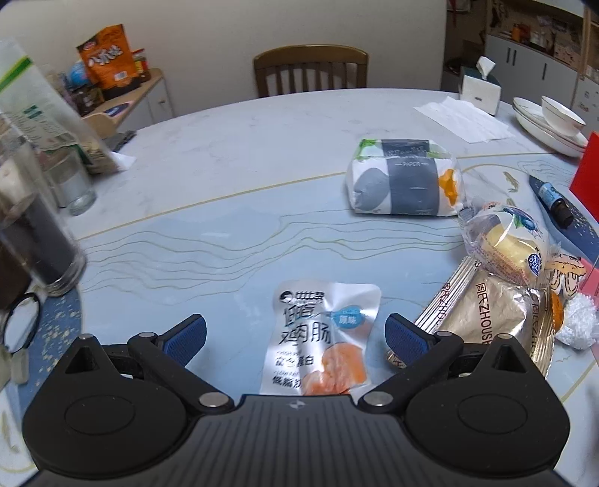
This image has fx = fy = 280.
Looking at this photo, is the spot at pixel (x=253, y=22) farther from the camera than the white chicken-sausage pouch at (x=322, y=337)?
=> yes
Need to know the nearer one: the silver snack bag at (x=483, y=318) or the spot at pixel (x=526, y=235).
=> silver snack bag at (x=483, y=318)
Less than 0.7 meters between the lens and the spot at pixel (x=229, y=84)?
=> no
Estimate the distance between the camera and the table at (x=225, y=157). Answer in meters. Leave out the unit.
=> 0.334
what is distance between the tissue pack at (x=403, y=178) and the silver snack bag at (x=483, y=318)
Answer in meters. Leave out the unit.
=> 0.137
